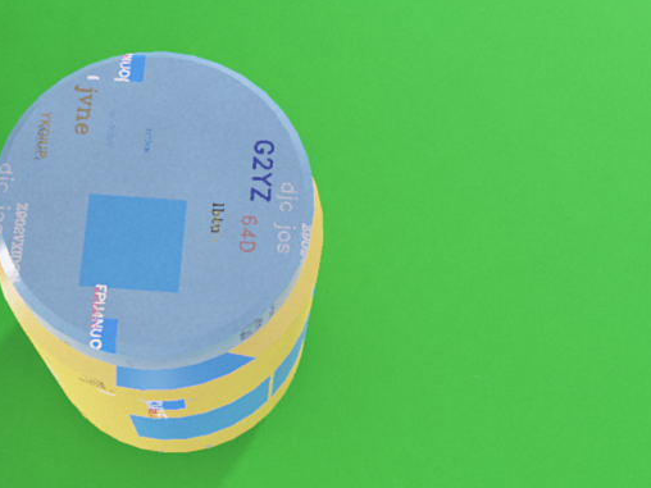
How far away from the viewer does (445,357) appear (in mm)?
358

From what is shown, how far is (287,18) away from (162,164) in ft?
0.47

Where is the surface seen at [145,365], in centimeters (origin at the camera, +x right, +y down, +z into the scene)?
(-3.5, 2.4, 25.2)

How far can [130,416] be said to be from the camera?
0.29 metres

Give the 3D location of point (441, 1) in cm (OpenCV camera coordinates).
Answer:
(3.4, -7.2, 39.0)

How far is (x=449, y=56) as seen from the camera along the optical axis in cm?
38.5

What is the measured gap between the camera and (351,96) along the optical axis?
1.244ft

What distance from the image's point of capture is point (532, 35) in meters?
0.39

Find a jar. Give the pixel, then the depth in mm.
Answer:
(159, 246), 249 mm

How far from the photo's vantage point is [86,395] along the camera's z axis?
288 millimetres

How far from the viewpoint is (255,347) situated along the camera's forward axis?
0.26m

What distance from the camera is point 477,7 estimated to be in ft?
1.28
